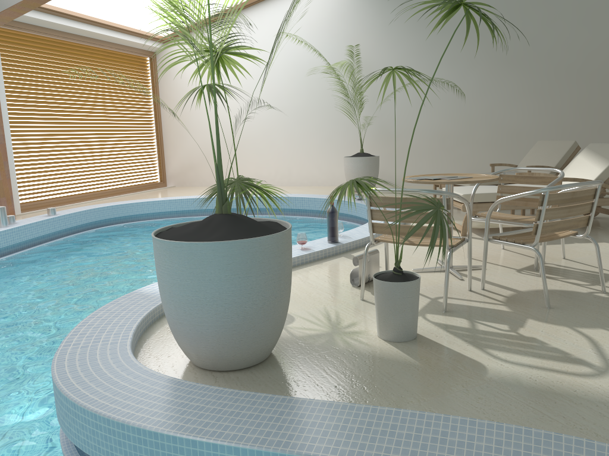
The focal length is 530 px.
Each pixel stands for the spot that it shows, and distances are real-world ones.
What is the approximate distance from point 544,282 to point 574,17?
7739 millimetres

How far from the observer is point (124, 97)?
11.2 meters

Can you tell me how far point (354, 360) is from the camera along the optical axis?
2526 mm

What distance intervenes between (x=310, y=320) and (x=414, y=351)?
2.30ft

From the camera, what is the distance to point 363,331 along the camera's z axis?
2.88 meters

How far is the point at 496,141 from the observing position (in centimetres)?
976

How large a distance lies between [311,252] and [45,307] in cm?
225

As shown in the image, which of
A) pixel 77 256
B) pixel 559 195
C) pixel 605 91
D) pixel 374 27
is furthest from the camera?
pixel 374 27

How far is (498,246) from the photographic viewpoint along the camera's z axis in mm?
4820

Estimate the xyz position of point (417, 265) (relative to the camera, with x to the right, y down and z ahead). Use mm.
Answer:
(912, 304, 4247)

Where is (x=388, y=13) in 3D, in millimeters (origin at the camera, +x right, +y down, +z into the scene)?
(1594, -4060, 9987)

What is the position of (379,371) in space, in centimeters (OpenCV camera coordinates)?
(34, 65, 239)

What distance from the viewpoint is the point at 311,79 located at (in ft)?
35.1

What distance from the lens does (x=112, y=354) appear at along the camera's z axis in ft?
8.21

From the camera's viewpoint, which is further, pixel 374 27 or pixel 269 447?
pixel 374 27

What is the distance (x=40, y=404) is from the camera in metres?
2.74

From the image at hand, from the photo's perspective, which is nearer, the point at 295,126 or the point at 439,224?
the point at 439,224

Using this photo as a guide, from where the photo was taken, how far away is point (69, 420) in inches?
83.5

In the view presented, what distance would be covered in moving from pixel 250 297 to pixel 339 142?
344 inches

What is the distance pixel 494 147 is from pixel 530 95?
3.56 feet

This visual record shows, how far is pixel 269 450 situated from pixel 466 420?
687 millimetres

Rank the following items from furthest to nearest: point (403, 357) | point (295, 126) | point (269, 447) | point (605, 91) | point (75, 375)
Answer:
point (295, 126)
point (605, 91)
point (403, 357)
point (75, 375)
point (269, 447)

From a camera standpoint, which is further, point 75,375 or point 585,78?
point 585,78
